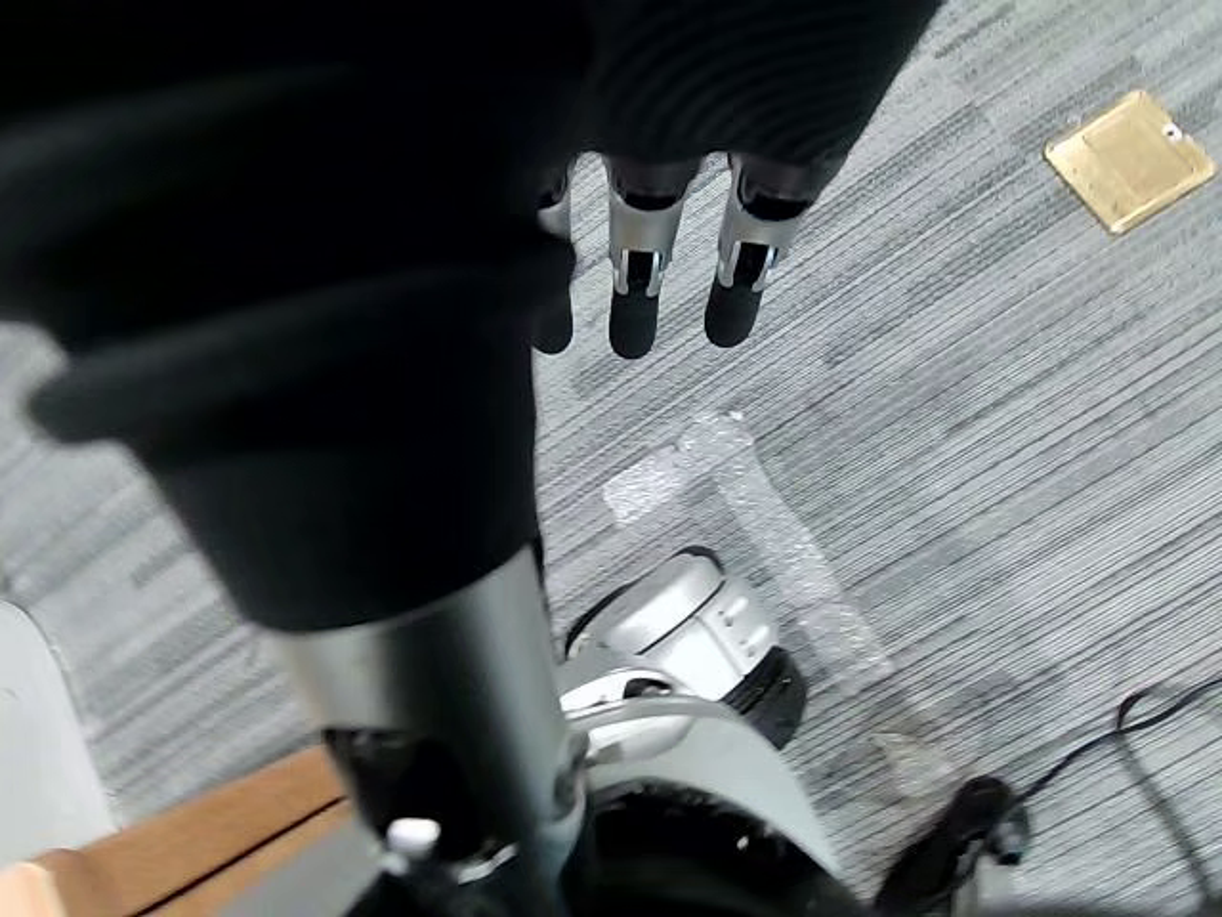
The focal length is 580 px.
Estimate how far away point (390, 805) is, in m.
0.10
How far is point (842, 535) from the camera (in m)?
0.65
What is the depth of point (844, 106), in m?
0.08
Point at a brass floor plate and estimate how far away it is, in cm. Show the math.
Position in the image: (1127, 155)
Edge pixels: (1076, 194), (1181, 128)
Apparent size = √((1181 - 1076)² + (194 - 128)²) = 124 px
Physical size ≈ 12.8 cm
Distance = focal length × physical size / apparent size = 580 × 12.8 / 124 = 59.9 cm
